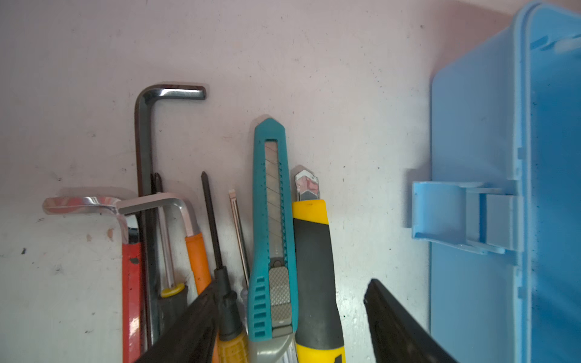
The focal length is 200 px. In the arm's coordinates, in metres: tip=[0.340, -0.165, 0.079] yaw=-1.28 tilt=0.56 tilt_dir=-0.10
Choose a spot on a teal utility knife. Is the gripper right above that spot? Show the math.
Teal utility knife: pixel (273, 290)
Where the gripper would land: (273, 258)
Offset right in the image ≈ -0.001 m
Offset up in the image ≈ -0.018 m
Image right, in the arm's axes = (cos(yaw), sin(yaw)) = (cos(-1.28), sin(-1.28)) = (0.287, -0.958)
Image up, in the arm's axes = (-sin(yaw), cos(yaw)) = (0.958, 0.287)
Move = offset right × image right + offset up × image up = -0.001 × (0.287, -0.958) + (-0.018) × (0.958, 0.287) = (-0.018, -0.004) m
Target = tip + move = (0.340, -0.165) + (-0.018, -0.004) = (0.322, -0.169) m
Distance to move = √((-0.018)² + (-0.004)²) = 0.018 m
Lined up (within 0.02 m)? 0.018 < 0.02, so yes
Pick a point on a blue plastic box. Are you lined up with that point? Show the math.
Blue plastic box: pixel (497, 209)
Where the gripper would land: (273, 258)
Offset right in the image ≈ 0.138 m
Offset up in the image ≈ 0.034 m
Image right, in the arm's axes = (cos(yaw), sin(yaw)) = (cos(-1.28), sin(-1.28)) = (0.287, -0.958)
Image up, in the arm's axes = (-sin(yaw), cos(yaw)) = (0.958, 0.287)
Move = offset right × image right + offset up × image up = 0.138 × (0.287, -0.958) + 0.034 × (0.958, 0.287) = (0.072, -0.122) m
Target = tip + move = (0.340, -0.165) + (0.072, -0.122) = (0.412, -0.287) m
Distance to move = √(0.072² + (-0.122)²) = 0.142 m
Lined up (within 0.02 m)? 0.142 ≥ 0.02, so no
